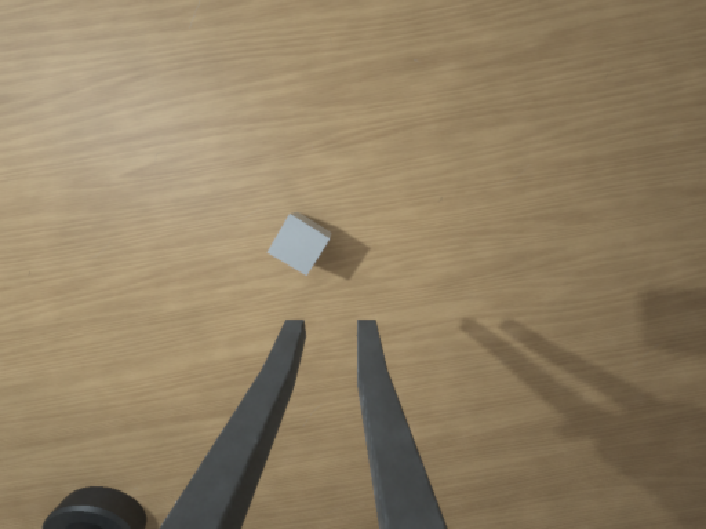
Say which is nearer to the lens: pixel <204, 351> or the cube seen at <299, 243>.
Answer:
the cube seen at <299, 243>
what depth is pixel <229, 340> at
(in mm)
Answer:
about 227 millimetres
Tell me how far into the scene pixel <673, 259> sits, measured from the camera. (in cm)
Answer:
about 22.5 centimetres
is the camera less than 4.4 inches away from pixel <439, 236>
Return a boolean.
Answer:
false
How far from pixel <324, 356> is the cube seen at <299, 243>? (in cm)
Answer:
about 12.0 centimetres
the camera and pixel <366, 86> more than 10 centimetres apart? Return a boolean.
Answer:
true
